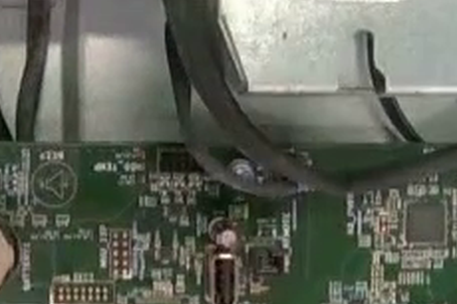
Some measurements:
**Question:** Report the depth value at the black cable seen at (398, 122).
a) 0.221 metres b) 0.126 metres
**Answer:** a) 0.221 metres

